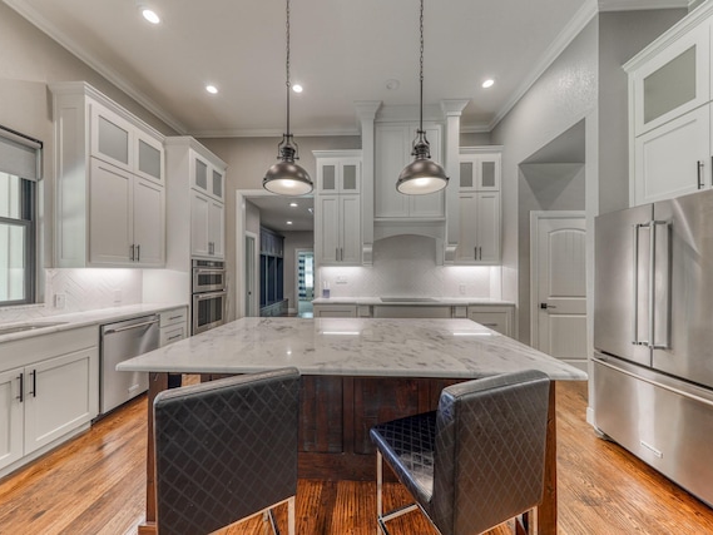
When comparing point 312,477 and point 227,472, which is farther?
point 312,477

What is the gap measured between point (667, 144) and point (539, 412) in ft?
7.19

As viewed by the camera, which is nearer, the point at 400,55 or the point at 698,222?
the point at 698,222

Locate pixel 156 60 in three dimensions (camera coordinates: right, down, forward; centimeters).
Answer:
(-196, -202, 306)

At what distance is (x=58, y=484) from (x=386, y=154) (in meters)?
4.11

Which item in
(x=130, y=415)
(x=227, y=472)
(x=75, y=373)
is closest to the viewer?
(x=227, y=472)

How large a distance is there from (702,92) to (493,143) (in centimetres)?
263

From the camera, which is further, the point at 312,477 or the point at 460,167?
the point at 460,167

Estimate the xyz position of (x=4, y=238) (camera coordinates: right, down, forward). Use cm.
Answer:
(-270, -22, 238)

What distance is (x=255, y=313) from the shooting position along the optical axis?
583 cm

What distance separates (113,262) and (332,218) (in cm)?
240

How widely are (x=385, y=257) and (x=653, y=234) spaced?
9.73 feet

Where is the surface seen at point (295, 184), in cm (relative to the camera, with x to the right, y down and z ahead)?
(-43, -58, 221)

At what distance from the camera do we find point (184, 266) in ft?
12.1

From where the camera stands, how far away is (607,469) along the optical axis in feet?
6.76

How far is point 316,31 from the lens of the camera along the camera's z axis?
2710 mm

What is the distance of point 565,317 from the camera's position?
12.4ft

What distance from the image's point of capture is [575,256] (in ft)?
12.4

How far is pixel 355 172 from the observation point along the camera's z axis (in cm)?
414

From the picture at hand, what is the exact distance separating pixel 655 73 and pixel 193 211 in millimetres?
4364

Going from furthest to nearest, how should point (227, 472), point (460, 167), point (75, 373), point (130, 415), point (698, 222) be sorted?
point (460, 167), point (130, 415), point (75, 373), point (698, 222), point (227, 472)

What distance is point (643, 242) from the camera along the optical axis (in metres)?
2.01

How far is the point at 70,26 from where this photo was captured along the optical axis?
2613 millimetres
